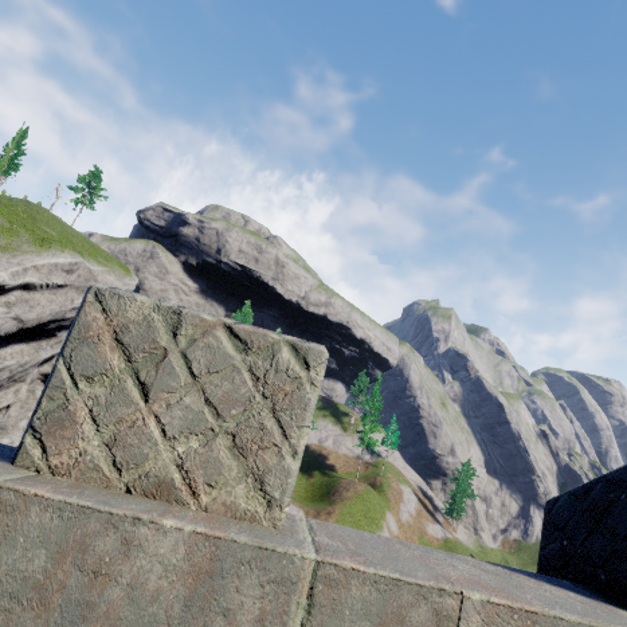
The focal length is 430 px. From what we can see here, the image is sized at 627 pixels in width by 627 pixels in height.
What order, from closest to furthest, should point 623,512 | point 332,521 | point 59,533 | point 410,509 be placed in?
point 59,533
point 623,512
point 332,521
point 410,509

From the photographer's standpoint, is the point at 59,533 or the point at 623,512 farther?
the point at 623,512

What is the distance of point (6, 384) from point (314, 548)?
45.7 m

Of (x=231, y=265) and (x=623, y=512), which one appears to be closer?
(x=623, y=512)

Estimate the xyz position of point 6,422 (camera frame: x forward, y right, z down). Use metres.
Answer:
(41.02, -27.64, 9.99)

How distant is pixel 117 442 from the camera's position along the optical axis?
7.29ft

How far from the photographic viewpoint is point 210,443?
7.38ft

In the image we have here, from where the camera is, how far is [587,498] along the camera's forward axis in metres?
2.89

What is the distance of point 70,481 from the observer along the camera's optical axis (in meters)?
2.14

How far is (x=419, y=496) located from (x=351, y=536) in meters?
77.1

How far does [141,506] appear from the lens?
1975mm

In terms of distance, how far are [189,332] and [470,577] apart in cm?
196

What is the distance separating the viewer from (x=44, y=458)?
7.16 ft

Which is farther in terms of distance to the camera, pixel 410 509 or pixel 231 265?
pixel 231 265

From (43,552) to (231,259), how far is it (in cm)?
7553

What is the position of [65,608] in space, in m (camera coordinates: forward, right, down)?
(1.71, -0.96, 1.15)

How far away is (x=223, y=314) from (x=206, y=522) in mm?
79353

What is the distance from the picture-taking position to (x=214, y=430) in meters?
2.27

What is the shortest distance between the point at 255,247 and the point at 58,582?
256 feet

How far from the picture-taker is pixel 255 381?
7.71 feet

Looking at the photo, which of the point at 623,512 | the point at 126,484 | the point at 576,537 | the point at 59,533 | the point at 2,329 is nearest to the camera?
the point at 59,533

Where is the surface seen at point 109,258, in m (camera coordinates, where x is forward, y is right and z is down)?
(46.28, -20.73, -5.51)

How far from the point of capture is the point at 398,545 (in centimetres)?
248
